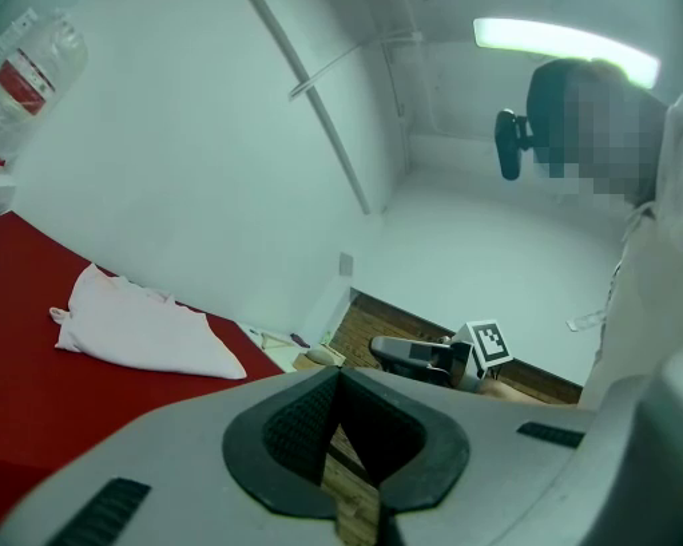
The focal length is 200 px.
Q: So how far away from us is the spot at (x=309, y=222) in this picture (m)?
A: approximately 1.380 m
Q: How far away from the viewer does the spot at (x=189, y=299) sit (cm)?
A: approximately 85.3 cm
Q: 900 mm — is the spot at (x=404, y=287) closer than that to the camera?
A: no
